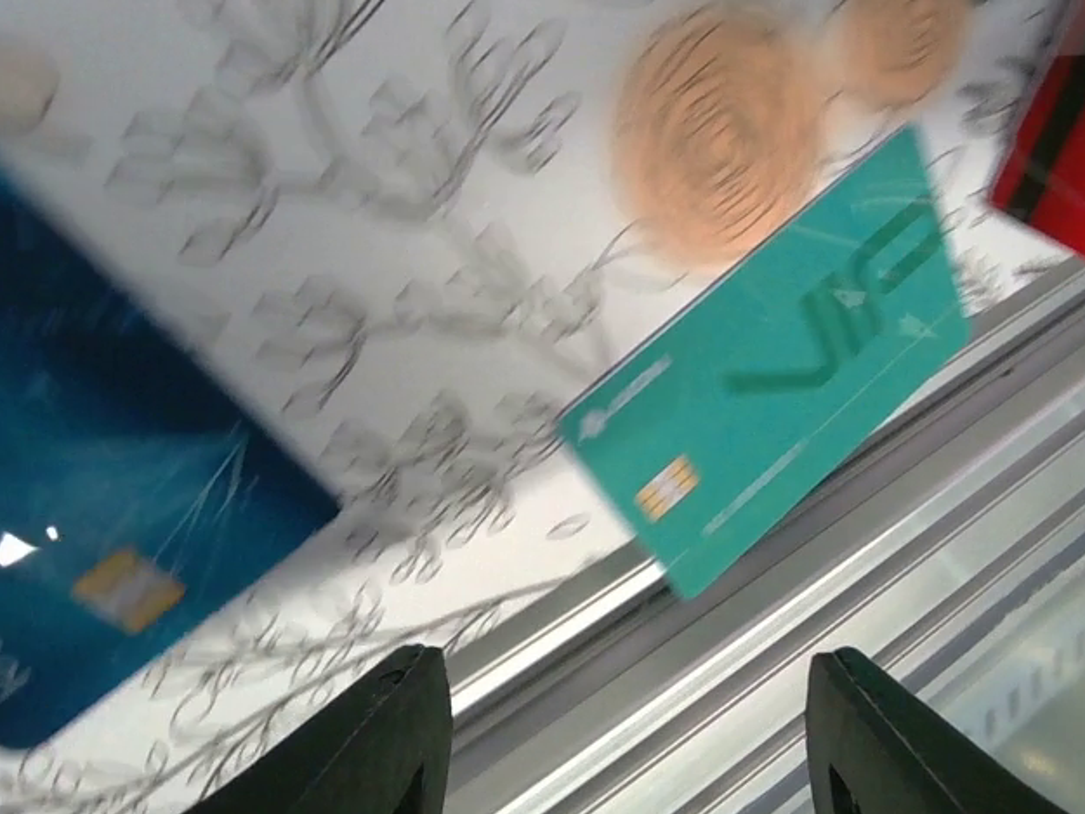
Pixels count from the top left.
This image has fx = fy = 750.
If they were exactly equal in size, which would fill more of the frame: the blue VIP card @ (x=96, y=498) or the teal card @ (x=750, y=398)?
The blue VIP card.

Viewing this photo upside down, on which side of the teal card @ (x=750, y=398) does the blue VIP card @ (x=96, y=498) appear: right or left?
Right.

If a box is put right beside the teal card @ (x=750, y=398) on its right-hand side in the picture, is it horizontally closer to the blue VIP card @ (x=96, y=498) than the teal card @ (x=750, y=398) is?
No.

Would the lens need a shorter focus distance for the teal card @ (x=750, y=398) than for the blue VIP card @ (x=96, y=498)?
No.

